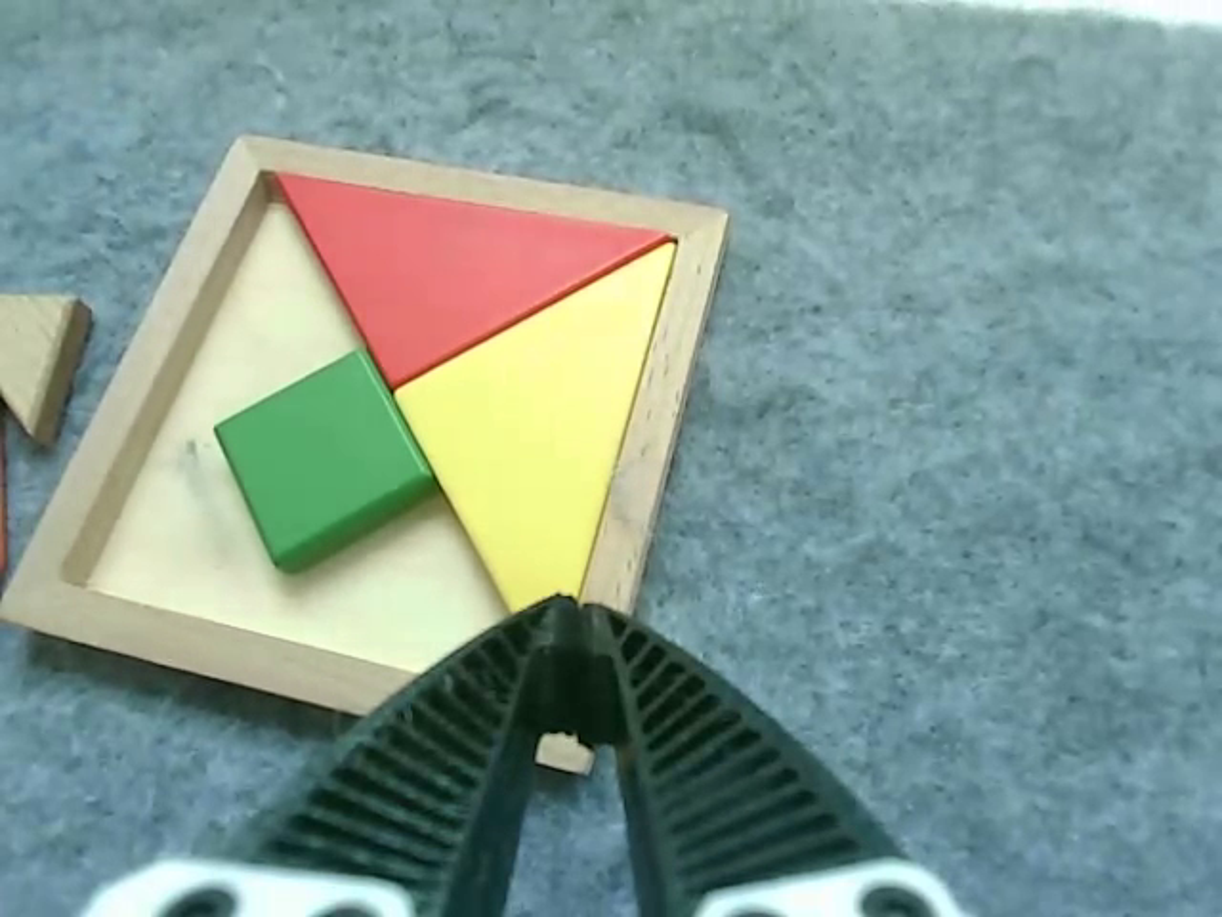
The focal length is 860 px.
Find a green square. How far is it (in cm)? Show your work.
Position in the image: (329, 463)
Edge pixels: (247, 504), (403, 420)
Size in pixels = sqrt((403 - 247)^2 + (504 - 420)^2) = 177 px
Actual size: about 3.4 cm
Distance from the camera = focal length * actual size / size in pixels = 860 * 3.4 / 177 = 16.5 cm
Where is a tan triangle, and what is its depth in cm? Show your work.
Position in the image: (44, 329)
Edge pixels: (44, 297), (44, 444)
Size in pixels = 444 - 297 = 147 px
Actual size: about 3.4 cm
Distance from the camera = focal length * actual size / size in pixels = 860 * 3.4 / 147 = 19.9 cm
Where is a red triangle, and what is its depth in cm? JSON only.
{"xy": [434, 276], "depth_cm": 18.7}
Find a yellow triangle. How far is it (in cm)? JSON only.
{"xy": [520, 421], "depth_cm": 17.2}
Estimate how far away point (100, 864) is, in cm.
15.4
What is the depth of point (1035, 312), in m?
0.179
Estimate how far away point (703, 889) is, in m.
0.077
